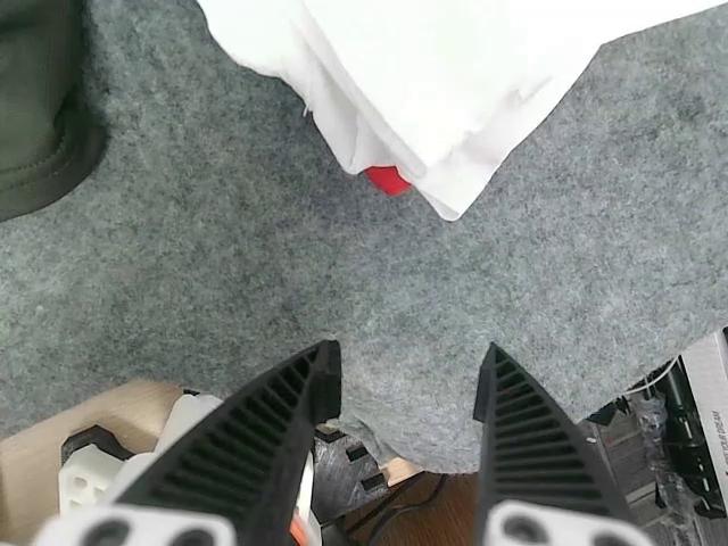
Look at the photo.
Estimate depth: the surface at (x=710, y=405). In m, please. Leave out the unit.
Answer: 0.917
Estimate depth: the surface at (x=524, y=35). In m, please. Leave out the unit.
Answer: 0.146
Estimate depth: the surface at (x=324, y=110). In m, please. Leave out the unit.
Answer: 0.149
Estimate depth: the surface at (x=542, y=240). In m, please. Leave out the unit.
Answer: 0.222
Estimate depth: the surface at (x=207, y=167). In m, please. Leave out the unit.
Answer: 0.198
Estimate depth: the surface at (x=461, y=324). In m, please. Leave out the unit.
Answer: 0.213
